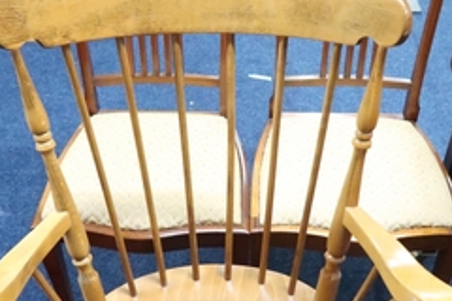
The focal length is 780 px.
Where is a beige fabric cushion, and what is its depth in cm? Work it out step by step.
Position in the image: (385, 175)
Edges: (266, 160), (451, 189)
Size in pixels = sqrt((451 - 266)^2 + (189 - 160)^2) = 187 px
Real size ≈ 35.2 cm
Depth = focal length * real size / size in pixels = 780 * 35.2 / 187 = 146.8 cm
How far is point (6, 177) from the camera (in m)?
2.11
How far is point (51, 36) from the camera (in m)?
1.08
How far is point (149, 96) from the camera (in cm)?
238.2
